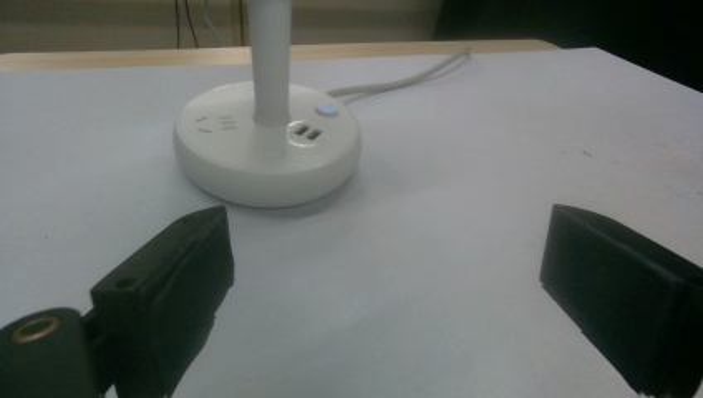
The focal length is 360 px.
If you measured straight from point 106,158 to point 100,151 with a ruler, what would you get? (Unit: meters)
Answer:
Approx. 0.010 m.
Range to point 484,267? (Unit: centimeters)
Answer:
Approx. 19.8 cm.
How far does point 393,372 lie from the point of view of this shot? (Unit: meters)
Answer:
Approx. 0.149 m.
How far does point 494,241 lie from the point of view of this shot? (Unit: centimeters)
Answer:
Approx. 21.5 cm.
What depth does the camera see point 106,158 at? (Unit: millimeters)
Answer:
Approx. 223 mm.
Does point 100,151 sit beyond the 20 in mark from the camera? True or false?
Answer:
False.
